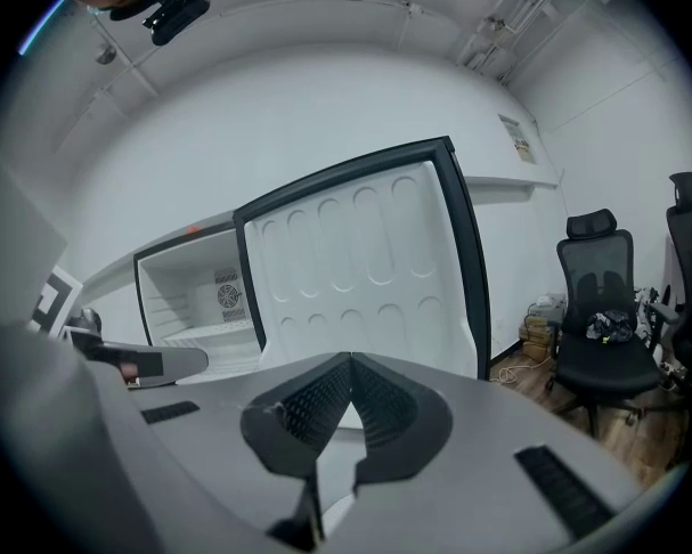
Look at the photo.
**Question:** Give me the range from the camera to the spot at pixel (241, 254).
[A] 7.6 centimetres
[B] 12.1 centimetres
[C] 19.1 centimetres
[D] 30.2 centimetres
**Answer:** D

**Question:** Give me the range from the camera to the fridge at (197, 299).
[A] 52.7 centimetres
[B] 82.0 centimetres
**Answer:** A

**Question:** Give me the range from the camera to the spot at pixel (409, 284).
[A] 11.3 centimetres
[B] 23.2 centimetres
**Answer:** B

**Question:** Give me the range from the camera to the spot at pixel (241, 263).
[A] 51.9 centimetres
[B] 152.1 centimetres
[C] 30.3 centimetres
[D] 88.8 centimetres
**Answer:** C

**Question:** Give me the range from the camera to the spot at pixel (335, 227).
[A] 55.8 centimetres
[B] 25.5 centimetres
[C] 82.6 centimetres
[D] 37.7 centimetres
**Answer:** B

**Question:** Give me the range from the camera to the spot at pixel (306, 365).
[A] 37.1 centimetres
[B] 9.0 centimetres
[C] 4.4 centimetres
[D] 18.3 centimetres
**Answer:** B

